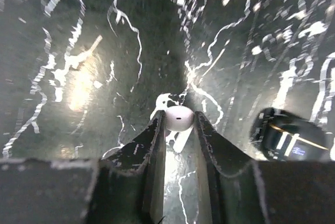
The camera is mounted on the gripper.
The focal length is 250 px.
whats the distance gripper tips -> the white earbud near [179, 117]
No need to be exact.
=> About 1 centimeter
